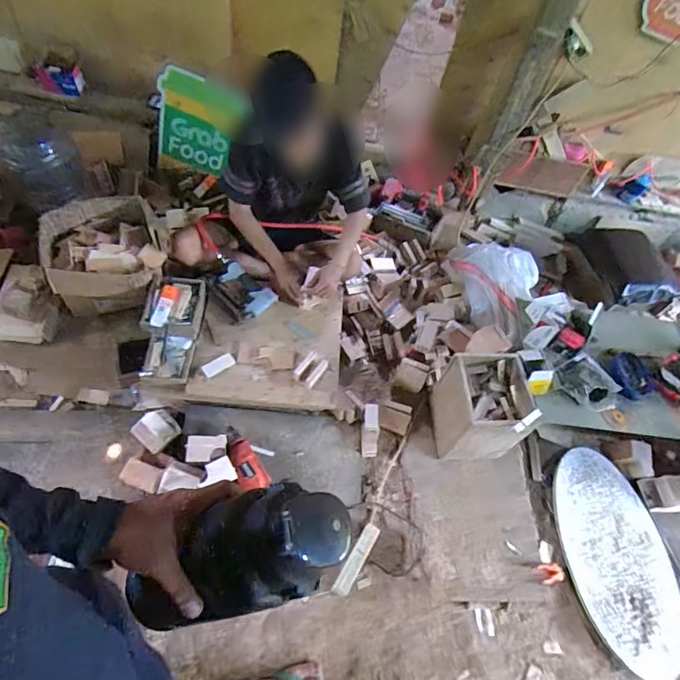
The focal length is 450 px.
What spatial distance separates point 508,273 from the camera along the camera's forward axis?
5.279 ft

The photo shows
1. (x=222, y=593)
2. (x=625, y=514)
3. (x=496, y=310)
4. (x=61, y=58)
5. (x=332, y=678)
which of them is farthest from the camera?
(x=61, y=58)

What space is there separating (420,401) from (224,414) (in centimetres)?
64.2

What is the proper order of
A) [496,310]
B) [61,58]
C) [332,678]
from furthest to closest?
[61,58], [496,310], [332,678]

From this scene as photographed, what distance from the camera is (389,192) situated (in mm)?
1884

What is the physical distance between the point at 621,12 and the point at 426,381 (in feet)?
4.433

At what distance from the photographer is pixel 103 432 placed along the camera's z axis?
4.565 feet

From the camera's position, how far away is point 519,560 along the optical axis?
130.7cm

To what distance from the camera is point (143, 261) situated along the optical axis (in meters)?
1.439

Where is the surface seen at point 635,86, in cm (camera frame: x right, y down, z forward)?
(104.6, -89.8, 161.1)

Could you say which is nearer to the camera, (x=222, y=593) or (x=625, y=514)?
(x=222, y=593)

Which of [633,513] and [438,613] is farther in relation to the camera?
[633,513]

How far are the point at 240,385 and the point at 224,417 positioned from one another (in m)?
0.195

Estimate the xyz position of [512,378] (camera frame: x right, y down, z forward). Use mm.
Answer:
(504, 112, 1327)

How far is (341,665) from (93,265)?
1.349 m

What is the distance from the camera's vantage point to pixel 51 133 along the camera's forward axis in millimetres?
1689

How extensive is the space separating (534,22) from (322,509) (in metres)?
1.744

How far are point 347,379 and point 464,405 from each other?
0.407 m

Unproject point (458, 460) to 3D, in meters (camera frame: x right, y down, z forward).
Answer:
(0.371, 0.378, 1.426)

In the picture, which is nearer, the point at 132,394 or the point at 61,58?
the point at 132,394

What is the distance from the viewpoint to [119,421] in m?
1.404

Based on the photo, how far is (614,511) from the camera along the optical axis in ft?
4.645

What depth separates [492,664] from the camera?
119.2 centimetres
